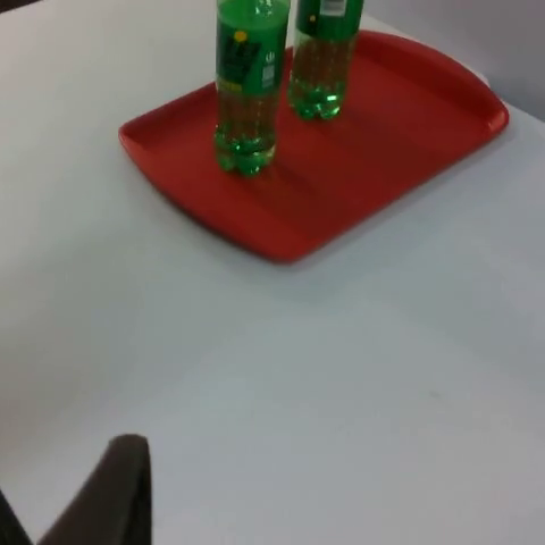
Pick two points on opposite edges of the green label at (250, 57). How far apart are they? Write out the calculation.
Real span ≈ 5.7 cm
Edges: (217, 57), (283, 58)
Apparent span = √((283 - 217)² + (58 - 57)²) = 66 px
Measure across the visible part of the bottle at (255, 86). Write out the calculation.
Real span ≈ 5.7 cm
Edges: (217, 86), (279, 87)
Apparent span = √((279 - 217)² + (87 - 86)²) = 62 px
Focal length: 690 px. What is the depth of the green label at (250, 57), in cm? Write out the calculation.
Distance from the camera = focal length · real span / apparent span = 690 · 5.7 / 66 = 59.6 cm
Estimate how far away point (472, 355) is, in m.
0.545
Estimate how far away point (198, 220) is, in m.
0.652
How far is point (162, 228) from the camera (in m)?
0.645
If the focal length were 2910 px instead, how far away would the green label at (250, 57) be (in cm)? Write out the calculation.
Distance from the camera = focal length · real span / apparent span = 2910 · 5.7 / 66 = 251.3 cm
